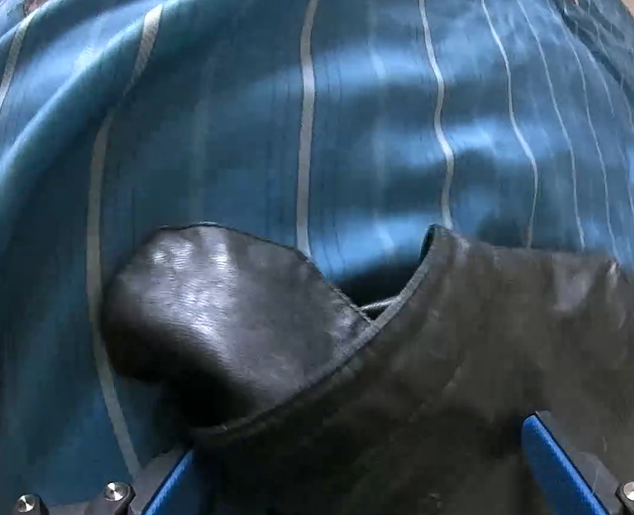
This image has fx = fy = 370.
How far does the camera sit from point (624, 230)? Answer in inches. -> ~10.1 inches
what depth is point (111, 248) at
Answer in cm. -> ~9.9 centimeters
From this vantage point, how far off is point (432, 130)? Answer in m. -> ~0.159 meters
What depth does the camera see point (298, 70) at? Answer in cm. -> ~13.1 centimeters
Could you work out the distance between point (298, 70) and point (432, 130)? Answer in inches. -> ~2.7 inches
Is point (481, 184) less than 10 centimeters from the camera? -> no
